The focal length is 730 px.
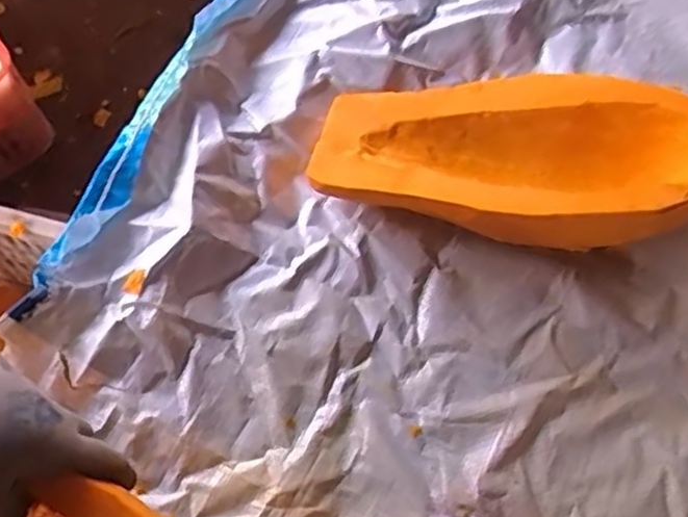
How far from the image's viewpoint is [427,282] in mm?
572

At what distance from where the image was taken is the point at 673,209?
1.647 feet

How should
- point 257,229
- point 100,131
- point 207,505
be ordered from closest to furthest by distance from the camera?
1. point 207,505
2. point 257,229
3. point 100,131

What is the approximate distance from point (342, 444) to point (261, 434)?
5.9 cm

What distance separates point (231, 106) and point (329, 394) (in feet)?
0.826

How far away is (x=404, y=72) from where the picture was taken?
2.065ft

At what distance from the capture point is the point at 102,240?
0.559m

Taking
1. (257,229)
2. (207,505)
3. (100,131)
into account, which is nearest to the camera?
(207,505)

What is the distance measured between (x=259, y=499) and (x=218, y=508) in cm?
2.9

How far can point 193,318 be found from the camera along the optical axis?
0.544 m

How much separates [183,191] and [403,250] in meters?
0.180

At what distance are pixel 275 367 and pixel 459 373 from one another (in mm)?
136

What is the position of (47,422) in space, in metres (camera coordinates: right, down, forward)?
(-0.163, 0.090, 0.398)

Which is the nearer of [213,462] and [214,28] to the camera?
[213,462]

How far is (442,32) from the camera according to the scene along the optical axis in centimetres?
64.3

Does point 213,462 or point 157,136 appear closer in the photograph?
point 213,462

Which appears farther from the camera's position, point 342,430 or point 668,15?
point 668,15

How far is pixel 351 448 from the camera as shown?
1.711 ft

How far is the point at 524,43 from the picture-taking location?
0.640m

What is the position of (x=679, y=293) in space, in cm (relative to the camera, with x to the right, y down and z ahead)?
(25.6, 2.7, 56.2)

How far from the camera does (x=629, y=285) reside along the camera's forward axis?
566 millimetres

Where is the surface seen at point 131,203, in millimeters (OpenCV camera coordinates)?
(-168, -44, 572)

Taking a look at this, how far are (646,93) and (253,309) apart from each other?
1.134ft
